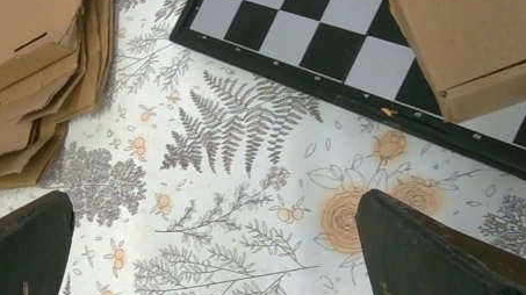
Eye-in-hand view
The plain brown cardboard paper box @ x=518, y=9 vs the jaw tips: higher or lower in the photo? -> higher
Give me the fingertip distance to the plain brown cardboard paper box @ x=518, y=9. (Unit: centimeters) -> 19.5
